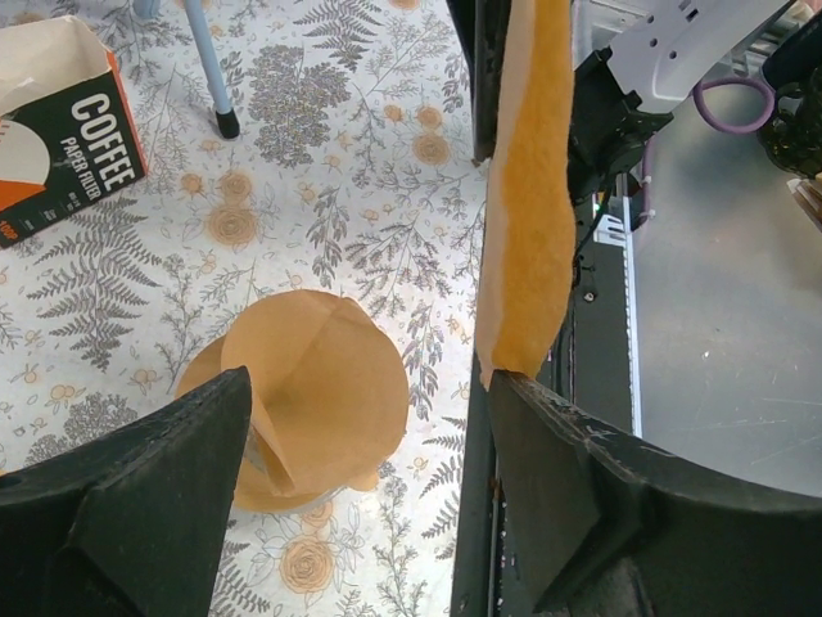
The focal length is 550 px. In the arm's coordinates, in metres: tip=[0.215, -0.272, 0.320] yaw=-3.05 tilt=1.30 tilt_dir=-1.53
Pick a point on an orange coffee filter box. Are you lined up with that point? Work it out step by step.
Orange coffee filter box: at (4, 116)
Where the gripper would land if lowered vertically: (320, 466)
Error right in the picture ≈ -0.213 m
Error up in the picture ≈ 0.215 m
Picture right, in the arm's axes = (cos(yaw), sin(yaw)) = (cos(-3.05), sin(-3.05)) = (-0.996, -0.091)
Picture up, in the arm's axes = (-sin(yaw), cos(yaw)) = (0.091, -0.996)
Move = error right · picture right + error up · picture up = -0.213 · (-0.996, -0.091) + 0.215 · (0.091, -0.996) = (0.232, -0.195) m
Target = tip + move = (0.215, -0.272) + (0.232, -0.195) = (0.447, -0.467) m
Distance to move = √(0.232² + (-0.195)²) = 0.303 m
Lined up (within 0.02 m)? 0.303 ≥ 0.02, so no
